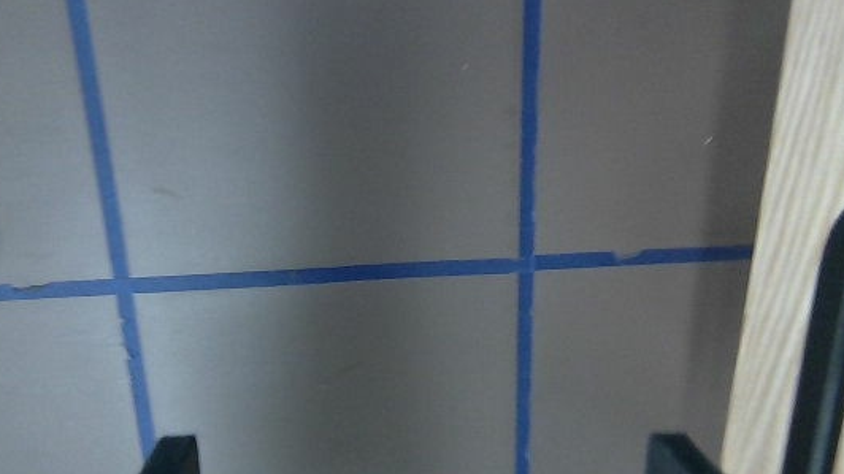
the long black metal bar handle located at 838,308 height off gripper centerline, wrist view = 1.7 centimeters up
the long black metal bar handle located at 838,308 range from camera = 21.0 centimeters
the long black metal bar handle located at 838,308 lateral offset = 12.0 centimeters to the right
